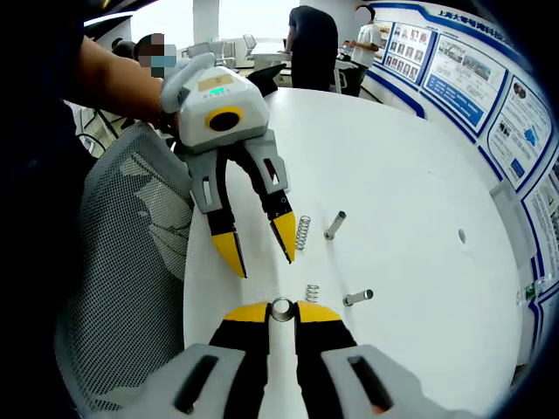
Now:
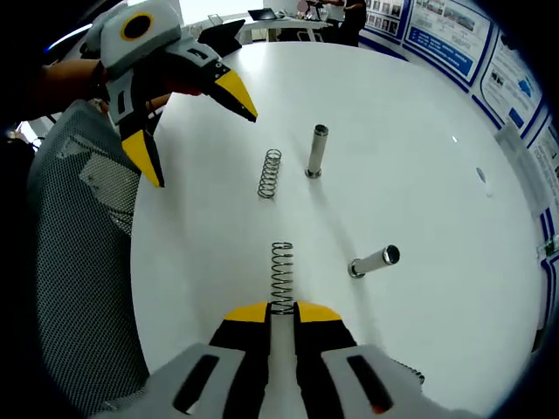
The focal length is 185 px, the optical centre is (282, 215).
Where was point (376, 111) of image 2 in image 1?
[381, 183]
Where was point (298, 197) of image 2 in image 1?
[318, 251]
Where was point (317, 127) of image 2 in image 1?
[340, 213]
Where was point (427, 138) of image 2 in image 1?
[418, 207]
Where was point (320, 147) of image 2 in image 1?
[338, 223]
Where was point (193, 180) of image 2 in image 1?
[245, 226]
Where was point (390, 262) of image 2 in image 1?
[367, 298]
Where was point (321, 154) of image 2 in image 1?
[338, 226]
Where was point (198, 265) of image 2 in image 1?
[248, 288]
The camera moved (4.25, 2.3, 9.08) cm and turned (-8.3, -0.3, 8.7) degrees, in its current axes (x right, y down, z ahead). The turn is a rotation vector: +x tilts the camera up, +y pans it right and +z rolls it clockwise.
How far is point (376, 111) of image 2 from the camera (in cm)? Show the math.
Same point in image 1: (381, 183)
Lens distortion: too large to triangulate
Depth by eye ≈ 24.1 cm
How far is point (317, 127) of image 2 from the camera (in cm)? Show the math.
Same point in image 1: (340, 213)
Lens distortion: too large to triangulate
Depth by eye ≈ 13.1 cm
